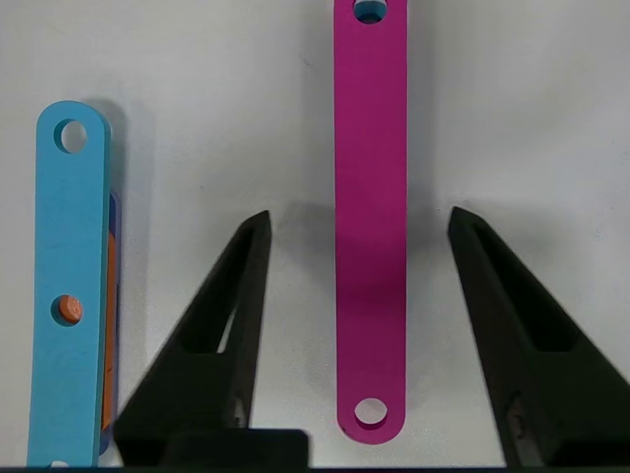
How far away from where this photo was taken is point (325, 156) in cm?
12.9

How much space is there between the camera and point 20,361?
13.9 cm

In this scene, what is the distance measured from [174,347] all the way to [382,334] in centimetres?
6.2

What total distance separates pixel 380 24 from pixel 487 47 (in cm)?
3.2

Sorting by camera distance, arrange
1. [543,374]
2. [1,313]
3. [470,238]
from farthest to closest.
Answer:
[1,313], [470,238], [543,374]

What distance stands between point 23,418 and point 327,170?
0.417 feet

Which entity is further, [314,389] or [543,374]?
[314,389]

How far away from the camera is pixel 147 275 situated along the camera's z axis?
13.5 cm

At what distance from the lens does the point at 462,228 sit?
12.1cm

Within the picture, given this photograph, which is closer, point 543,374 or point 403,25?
point 543,374

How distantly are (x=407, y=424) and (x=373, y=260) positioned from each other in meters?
0.05

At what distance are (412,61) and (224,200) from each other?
0.07 meters

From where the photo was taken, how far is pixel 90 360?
126 millimetres

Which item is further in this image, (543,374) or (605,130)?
(605,130)

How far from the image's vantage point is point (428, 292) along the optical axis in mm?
129

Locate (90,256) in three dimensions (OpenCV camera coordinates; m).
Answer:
(-0.065, 0.006, 0.124)

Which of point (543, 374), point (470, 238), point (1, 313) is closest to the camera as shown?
point (543, 374)

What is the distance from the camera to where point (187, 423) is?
7.5cm

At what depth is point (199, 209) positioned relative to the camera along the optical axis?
13.2cm

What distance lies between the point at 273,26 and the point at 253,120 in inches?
1.11

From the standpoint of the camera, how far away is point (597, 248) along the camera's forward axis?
4.90 inches

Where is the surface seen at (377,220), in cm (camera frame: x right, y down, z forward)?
(1.8, -0.5, 12.5)

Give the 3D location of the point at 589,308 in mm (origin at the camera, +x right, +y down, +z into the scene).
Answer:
(83, 22, 125)
